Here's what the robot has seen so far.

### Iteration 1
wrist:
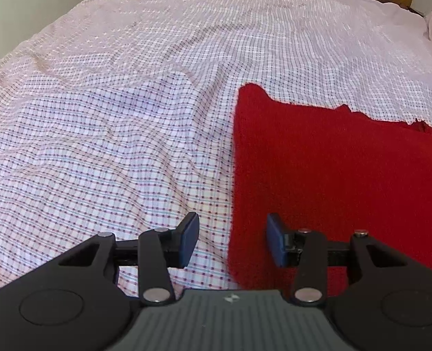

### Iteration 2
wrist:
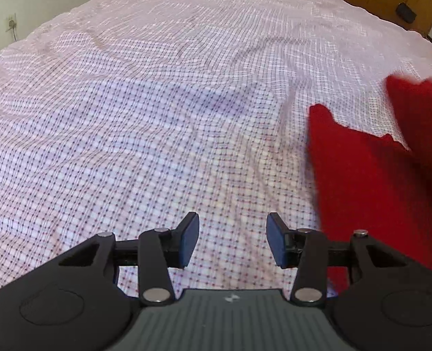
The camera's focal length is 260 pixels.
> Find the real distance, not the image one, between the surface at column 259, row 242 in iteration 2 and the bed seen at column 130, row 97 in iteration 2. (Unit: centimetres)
About 20.9 centimeters
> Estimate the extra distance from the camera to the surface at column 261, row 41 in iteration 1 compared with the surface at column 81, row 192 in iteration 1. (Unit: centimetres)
About 19.9 centimeters
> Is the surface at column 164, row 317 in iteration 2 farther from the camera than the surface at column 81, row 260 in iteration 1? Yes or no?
No
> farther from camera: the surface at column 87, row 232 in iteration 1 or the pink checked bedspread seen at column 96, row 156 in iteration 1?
The pink checked bedspread seen at column 96, row 156 in iteration 1
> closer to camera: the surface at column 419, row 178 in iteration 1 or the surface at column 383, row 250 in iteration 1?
The surface at column 383, row 250 in iteration 1
